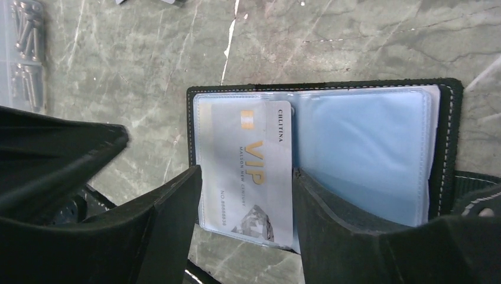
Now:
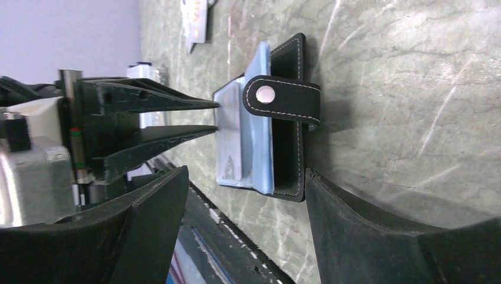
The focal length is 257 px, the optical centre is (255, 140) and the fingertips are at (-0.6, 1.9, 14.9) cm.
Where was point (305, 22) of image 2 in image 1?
[425, 61]
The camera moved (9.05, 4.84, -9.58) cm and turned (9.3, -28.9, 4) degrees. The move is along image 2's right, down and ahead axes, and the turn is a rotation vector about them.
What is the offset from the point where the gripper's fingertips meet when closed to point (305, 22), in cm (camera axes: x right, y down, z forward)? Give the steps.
Same point in image 1: (425, 61)
Lens distortion: small
Without the rotation = (425, 61) rotated by (-9.3, 28.9, -4) degrees = (706, 39)
Parallax in x = 706 − 305 = 401 px
Pixels from centre = 706 − 255 = 451 px
Depth = (focal length × move right − pixels from centre × move ahead) ÷ parallax = (257 × 9.05 − 451 × (-9.58)) ÷ 401 = (2325.85 − (-4320.58)) ÷ 401 = 6646.43 ÷ 401 = 16.6 cm
Right of the camera = (x − centre x) × depth ÷ focal length = (305 − 255) × 16.6 ÷ 257 = 3.2 cm
Down from the camera = (y − centre y) × depth ÷ focal length = (22 − 140) × 16.6 ÷ 257 = -7.6 cm
From the fingertips = (right, down, depth) − fingertips = (3.2, -7.6, 16.6) − (-0.6, 1.9, 14.9) = (3.8, -9.5, 1.7) cm
Would closing now pinch that exact spot? no
